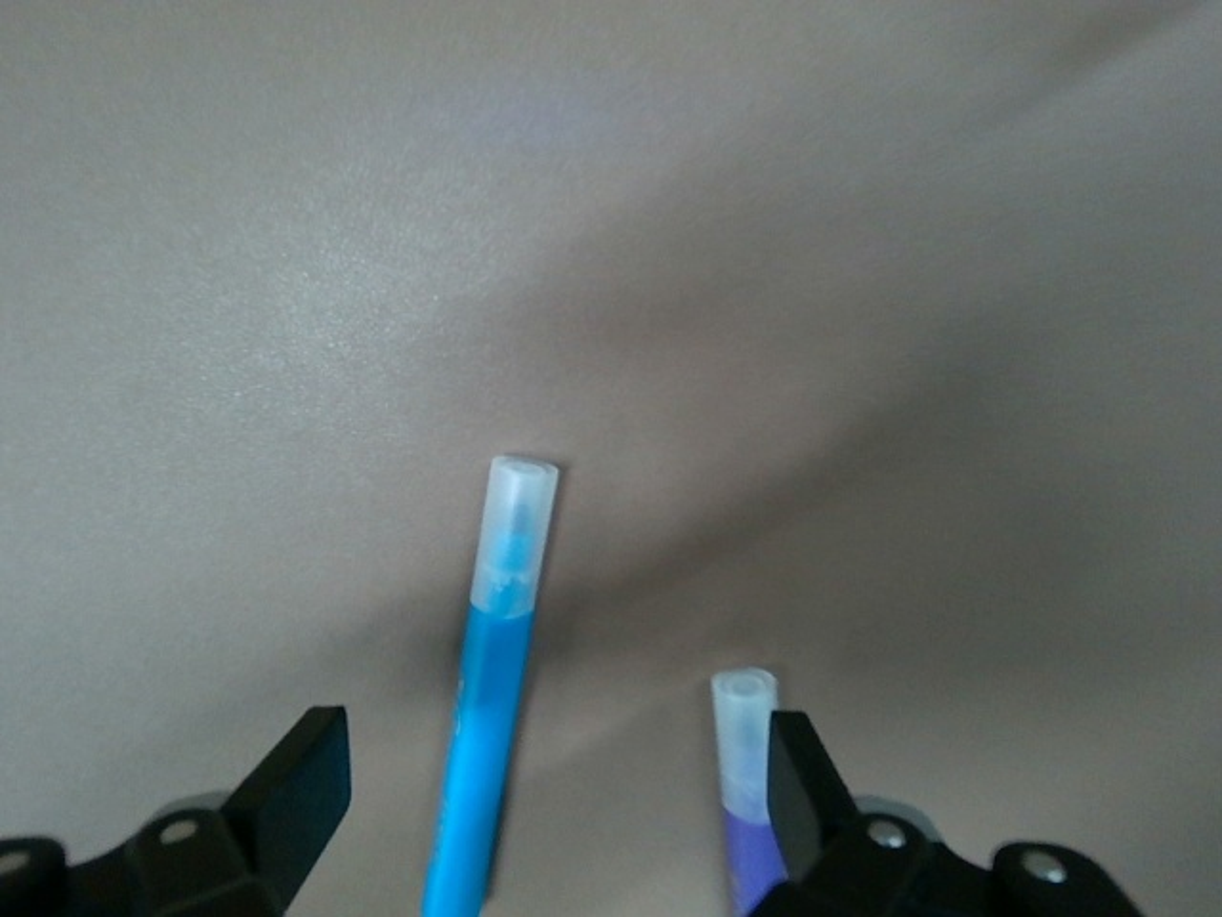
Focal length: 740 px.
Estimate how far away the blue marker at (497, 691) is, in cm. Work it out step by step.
Physical span ≈ 1.4 cm
Edge pixels: (461, 685), (517, 695)
Apparent span = √((517 − 461)² + (695 − 685)²) = 57 px
Depth = focal length × physical span / apparent span = 740 × 1.4 / 57 = 18.2 cm
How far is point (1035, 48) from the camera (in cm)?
15.6
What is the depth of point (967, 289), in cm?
16.7
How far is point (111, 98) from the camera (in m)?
0.159
